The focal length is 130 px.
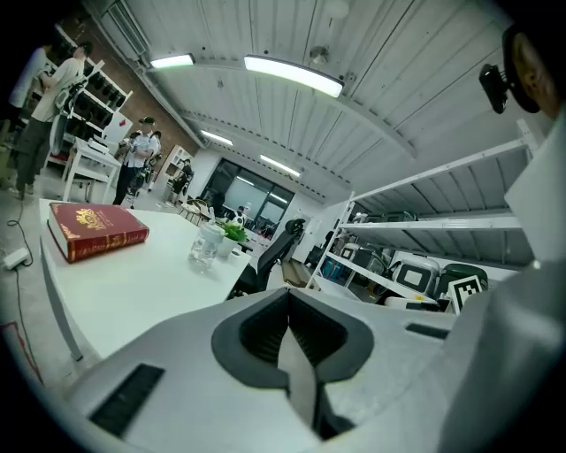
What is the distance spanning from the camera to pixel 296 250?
173.81 inches

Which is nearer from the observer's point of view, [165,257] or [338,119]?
[165,257]

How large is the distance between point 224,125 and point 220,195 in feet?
7.209

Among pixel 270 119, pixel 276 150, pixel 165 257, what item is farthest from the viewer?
pixel 276 150

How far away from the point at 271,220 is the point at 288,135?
283.9cm

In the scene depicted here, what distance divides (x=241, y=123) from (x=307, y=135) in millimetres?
1744

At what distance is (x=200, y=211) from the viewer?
2.730m

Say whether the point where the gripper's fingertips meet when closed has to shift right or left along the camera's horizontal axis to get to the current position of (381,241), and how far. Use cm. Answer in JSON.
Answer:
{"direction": "right", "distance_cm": 112.2}

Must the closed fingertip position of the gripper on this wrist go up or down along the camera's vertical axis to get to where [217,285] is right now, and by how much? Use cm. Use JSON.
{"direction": "down", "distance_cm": 13.2}

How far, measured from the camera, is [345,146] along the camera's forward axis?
211.8 cm

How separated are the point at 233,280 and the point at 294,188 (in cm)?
454.8

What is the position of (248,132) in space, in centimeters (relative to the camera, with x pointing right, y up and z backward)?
(-92.3, 239.5, -301.6)

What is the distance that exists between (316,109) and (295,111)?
0.391 metres

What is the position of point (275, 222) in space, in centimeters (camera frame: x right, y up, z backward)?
(-32.0, 5.9, -472.7)

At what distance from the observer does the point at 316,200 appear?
15.516 feet

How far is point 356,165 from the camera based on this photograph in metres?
2.434

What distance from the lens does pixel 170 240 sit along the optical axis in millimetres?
430

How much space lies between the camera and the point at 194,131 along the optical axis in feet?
11.347

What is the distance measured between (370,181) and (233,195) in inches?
168.46

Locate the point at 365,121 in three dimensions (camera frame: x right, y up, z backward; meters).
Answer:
(1.016, 1.286, -1.274)

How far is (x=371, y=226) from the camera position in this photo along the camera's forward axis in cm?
108.5

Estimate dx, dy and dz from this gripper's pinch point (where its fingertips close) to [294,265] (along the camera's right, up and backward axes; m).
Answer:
(0.300, -1.177, -3.709)

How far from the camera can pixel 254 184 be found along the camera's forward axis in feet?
15.315

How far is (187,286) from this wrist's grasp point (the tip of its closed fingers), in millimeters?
328

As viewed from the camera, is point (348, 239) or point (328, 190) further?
point (328, 190)

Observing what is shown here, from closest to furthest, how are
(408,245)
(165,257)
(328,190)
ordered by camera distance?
(165,257) < (408,245) < (328,190)

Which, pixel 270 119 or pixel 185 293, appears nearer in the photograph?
pixel 185 293
